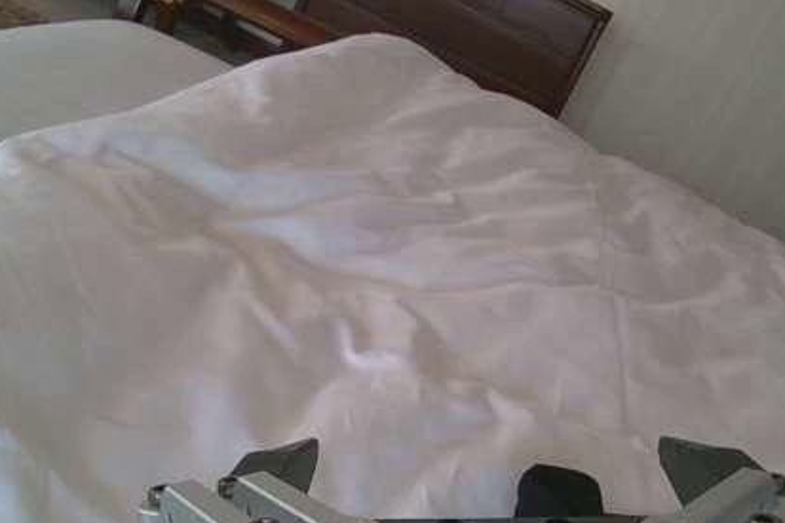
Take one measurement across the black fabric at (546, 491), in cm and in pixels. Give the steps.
Actual span ~ 4.5 cm
Opposite edges: (517, 491), (599, 491)
Apparent span = 599 - 517 = 82 px
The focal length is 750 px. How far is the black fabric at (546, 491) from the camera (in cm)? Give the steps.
Depth = focal length * actual span / apparent span = 750 * 4.5 / 82 = 41.2 cm
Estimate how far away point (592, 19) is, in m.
2.851
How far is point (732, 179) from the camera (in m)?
3.486
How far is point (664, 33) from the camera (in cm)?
327.9
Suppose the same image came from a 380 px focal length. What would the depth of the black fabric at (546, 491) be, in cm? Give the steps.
Depth = focal length * actual span / apparent span = 380 * 4.5 / 82 = 20.9 cm
